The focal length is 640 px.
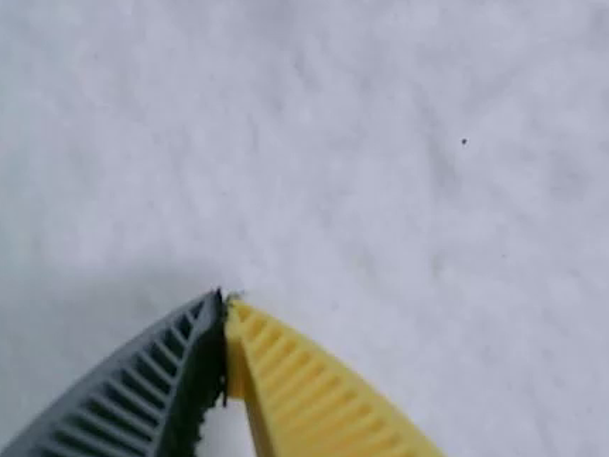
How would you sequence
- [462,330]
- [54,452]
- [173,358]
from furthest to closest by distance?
[462,330] → [173,358] → [54,452]

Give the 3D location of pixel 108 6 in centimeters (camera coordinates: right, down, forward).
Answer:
(-4.7, -5.3, 15.0)

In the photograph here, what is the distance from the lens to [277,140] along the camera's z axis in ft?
0.477

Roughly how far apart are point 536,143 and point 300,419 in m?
0.085

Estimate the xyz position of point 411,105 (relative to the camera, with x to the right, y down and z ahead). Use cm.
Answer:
(2.4, -2.8, 14.5)

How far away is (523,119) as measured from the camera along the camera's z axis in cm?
14.4

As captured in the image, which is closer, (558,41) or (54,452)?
(54,452)

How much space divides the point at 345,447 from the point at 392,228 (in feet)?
0.203

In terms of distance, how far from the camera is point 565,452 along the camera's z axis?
0.137 metres

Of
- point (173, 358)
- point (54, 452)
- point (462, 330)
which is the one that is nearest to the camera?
point (54, 452)

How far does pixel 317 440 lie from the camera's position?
0.092m

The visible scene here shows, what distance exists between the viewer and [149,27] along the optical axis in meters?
0.149

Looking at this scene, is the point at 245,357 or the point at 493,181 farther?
the point at 493,181

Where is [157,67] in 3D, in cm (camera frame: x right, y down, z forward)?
(-3.5, -3.8, 14.8)

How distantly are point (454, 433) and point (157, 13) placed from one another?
0.116 meters

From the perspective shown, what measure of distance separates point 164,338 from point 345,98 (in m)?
0.069

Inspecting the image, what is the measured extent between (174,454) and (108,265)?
6.2 centimetres

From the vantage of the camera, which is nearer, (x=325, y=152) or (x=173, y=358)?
(x=173, y=358)

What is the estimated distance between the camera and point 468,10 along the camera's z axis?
0.147 metres

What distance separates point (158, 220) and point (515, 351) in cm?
8.3

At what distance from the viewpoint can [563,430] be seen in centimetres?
13.8

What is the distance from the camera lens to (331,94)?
146 millimetres

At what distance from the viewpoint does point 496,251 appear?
0.465 feet
